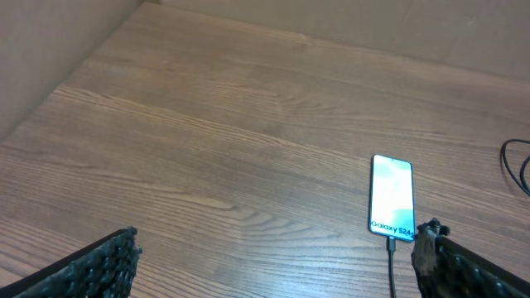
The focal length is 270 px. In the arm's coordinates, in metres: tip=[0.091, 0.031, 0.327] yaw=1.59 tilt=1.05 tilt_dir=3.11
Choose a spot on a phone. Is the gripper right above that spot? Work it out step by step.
Phone: at (391, 223)
Going straight down, the gripper lands: below the picture
Gap right in the picture ≈ 0.244 m
Gap up in the picture ≈ 0.126 m
Picture right, in the arm's axes = (cos(yaw), sin(yaw)) = (cos(1.59), sin(1.59)) = (-0.019, 1.000)
Picture up, in the arm's axes = (-sin(yaw), cos(yaw)) = (-1.000, -0.019)
Move = gap right * picture right + gap up * picture up = 0.244 * (-0.019, 1.000) + 0.126 * (-1.000, -0.019) = (-0.131, 0.242) m
Goal = tip + move = (0.091, 0.031) + (-0.131, 0.242) = (-0.040, 0.273) m
Distance to move = sqrt((-0.131)^2 + 0.242^2) = 0.275 m
Lined up (within 0.02 m)? 0.275 >= 0.02, so no
